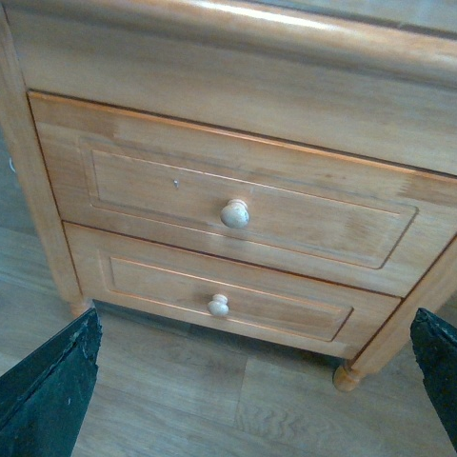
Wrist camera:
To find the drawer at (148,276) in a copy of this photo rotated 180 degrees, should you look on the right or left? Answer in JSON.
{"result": "right"}
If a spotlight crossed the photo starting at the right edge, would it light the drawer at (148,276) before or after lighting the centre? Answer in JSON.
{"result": "after"}
